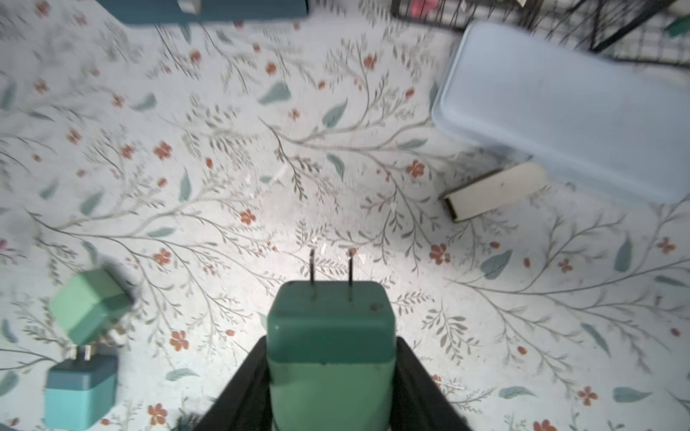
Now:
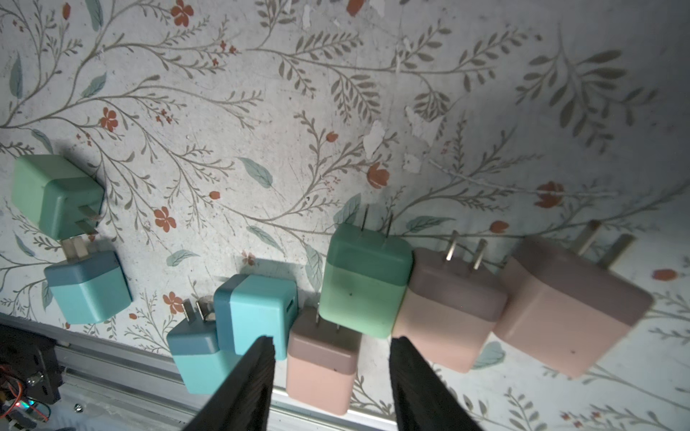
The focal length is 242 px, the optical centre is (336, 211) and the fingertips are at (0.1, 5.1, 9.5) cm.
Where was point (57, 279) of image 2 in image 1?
[60, 382]
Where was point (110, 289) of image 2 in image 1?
[102, 396]
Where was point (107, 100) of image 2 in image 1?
[168, 244]
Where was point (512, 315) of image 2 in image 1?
out of view
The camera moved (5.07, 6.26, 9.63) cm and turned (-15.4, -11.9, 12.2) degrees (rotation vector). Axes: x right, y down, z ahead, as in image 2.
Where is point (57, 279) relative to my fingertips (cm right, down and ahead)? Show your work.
Match in image 1: (60, 382)
Lens distortion: small
Without the rotation = (60, 382) rotated by (15.4, 11.9, -12.2) degrees = (204, 314)
Parallax in x = 204 - 57 = 147 px
Pixels from centre = 204 - 336 = -132 px
Depth = (focal length × move right - pixels from centre × move ahead) / parallax = (242 × 5.07 - (-132) × 9.63) / 147 = (1226.94 - (-1271.16)) / 147 = 2498.1 / 147 = 17.0 cm
Right of the camera ≈ -19.7 cm
Down from the camera ≈ 4.5 cm
From the fingertips = (right, down, depth) - fingertips = (-19.7, 4.5, 17.0) - (0.1, 5.1, 9.5) = (-19.8, -0.6, 7.5) cm
Between the fingers? no
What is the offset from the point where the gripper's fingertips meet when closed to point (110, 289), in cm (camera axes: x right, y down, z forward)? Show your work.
Match in image 1: (102, 396)
Lens distortion: small
Without the rotation = (102, 396) rotated by (15.4, 11.9, -12.2) degrees = (234, 320)
Parallax in x = 234 - 110 = 124 px
Pixels from centre = 234 - 336 = -102 px
Depth = (focal length × move right - pixels from centre × move ahead) / parallax = (242 × 5.07 - (-102) × 9.63) / 124 = (1226.94 - (-982.26)) / 124 = 2209.2 / 124 = 17.8 cm
Right of the camera ≈ -16.7 cm
Down from the camera ≈ 5.3 cm
From the fingertips = (right, down, depth) - fingertips = (-16.7, 5.3, 17.8) - (0.1, 5.1, 9.5) = (-16.8, 0.2, 8.3) cm
Between the fingers? no
